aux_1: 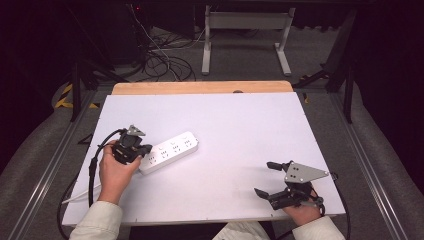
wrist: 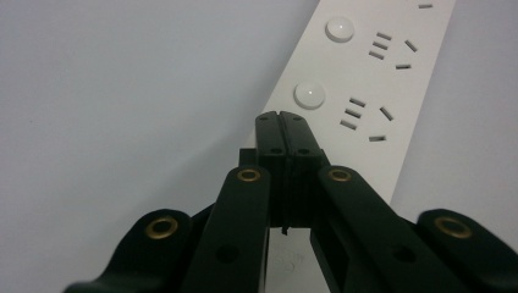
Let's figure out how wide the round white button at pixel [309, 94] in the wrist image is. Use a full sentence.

The width across the round white button at pixel [309, 94] in the wrist image works out to 15 millimeters.

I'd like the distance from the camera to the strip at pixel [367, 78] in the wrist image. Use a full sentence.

The camera sees the strip at pixel [367, 78] in the wrist image at a depth of 131 millimeters.

